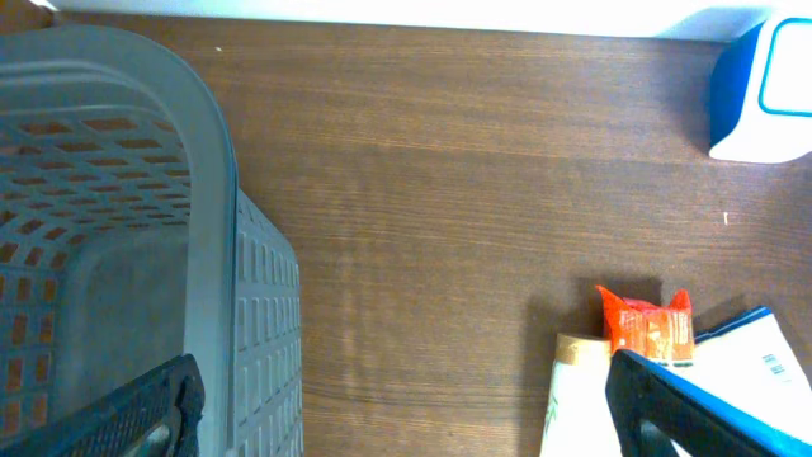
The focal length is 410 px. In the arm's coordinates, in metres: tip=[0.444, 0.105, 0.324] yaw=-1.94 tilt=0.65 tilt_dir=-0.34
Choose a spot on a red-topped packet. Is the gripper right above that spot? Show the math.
Red-topped packet: at (650, 329)
Spot straight below the gripper: (414, 325)
Gap right in the image ~ 0.217 m
Gap up in the image ~ -0.002 m
Image right, in the arm's axes = (cos(yaw), sin(yaw)) = (cos(-1.94), sin(-1.94)) = (-0.361, -0.933)
Image up, in the arm's axes = (-sin(yaw), cos(yaw)) = (0.933, -0.361)
Move = gap right * image right + gap up * image up = 0.217 * (-0.361, -0.933) + (-0.002) * (0.933, -0.361) = (-0.080, -0.202) m
Target = tip + move = (0.444, 0.105) + (-0.080, -0.202) = (0.364, -0.097) m
Length of the move = sqrt((-0.080)**2 + (-0.202)**2) = 0.217 m
Lined up (within 0.02 m)? 0.217 >= 0.02, so no
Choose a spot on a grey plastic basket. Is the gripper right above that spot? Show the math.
Grey plastic basket: at (150, 268)
Spot straight below the gripper: (414, 325)
Gap right in the image ~ -0.279 m
Gap up in the image ~ 0.056 m
Image right, in the arm's axes = (cos(yaw), sin(yaw)) = (cos(-1.94), sin(-1.94)) = (-0.361, -0.933)
Image up, in the arm's axes = (-sin(yaw), cos(yaw)) = (0.933, -0.361)
Move = gap right * image right + gap up * image up = -0.279 * (-0.361, -0.933) + 0.056 * (0.933, -0.361) = (0.153, 0.240) m
Target = tip + move = (0.444, 0.105) + (0.153, 0.240) = (0.597, 0.345) m
Length of the move = sqrt(0.153**2 + 0.240**2) = 0.285 m
Lined up (within 0.02 m)? 0.285 >= 0.02, so no
